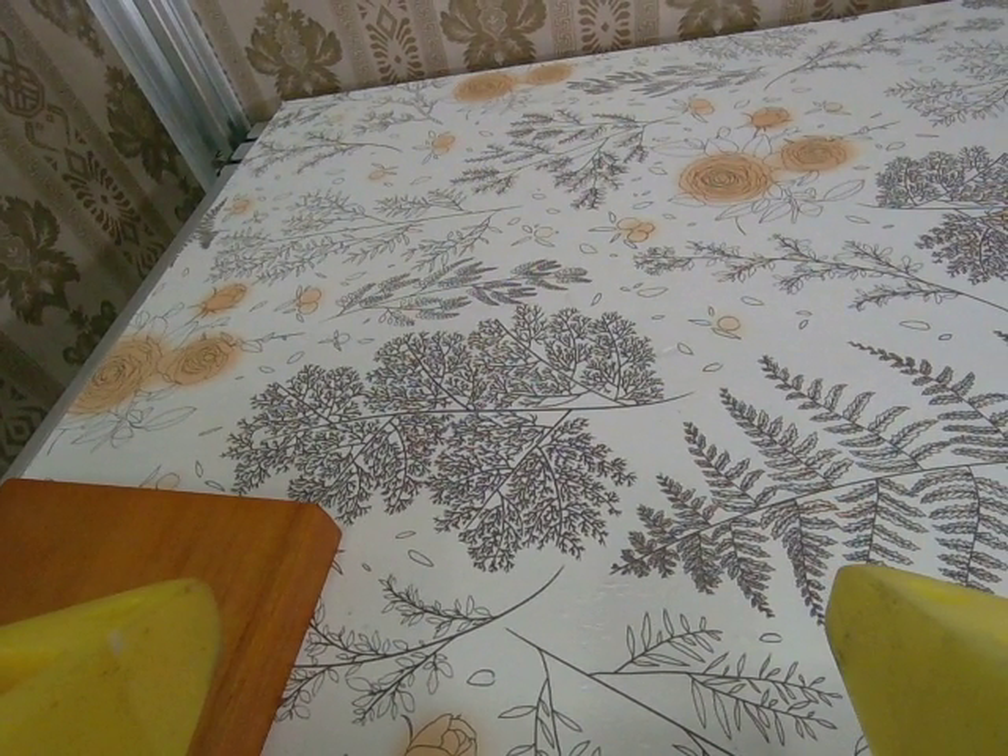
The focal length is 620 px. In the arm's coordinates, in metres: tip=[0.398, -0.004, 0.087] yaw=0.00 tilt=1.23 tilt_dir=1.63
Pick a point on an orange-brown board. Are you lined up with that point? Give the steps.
Orange-brown board: pixel (158, 544)
Spot straight below the gripper: (570, 731)
Error right in the image ≈ -0.116 m
Error up in the image ≈ 0.050 m
Image right, in the arm's axes = (cos(yaw), sin(yaw)) = (cos(0.00), sin(0.00)) = (1.000, 0.000)
Image up, in the arm's axes = (-sin(yaw), cos(yaw)) = (0.000, 1.000)
Move = error right × image right + error up × image up = -0.116 × (1.000, 0.000) + 0.050 × (0.000, 1.000) = (-0.116, 0.050) m
Goal = tip + move = (0.398, -0.004) + (-0.116, 0.050) = (0.282, 0.046) m
Distance to move = √((-0.116)² + 0.050²) = 0.126 m
Lined up (within 0.02 m)? 0.126 ≥ 0.02, so no
